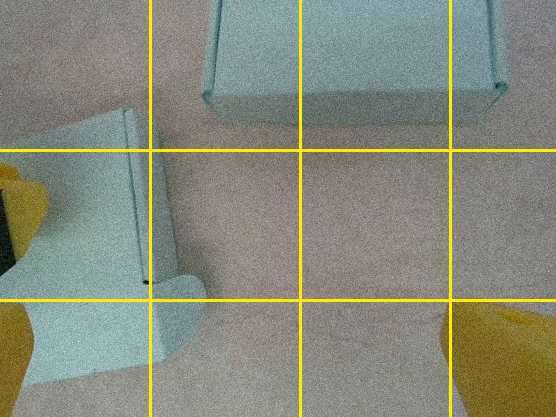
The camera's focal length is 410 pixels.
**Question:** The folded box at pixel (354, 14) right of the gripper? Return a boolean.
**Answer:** true

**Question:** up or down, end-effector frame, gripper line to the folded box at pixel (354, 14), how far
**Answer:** 49 mm up

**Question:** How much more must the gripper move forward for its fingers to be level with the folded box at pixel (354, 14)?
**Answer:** 167 mm

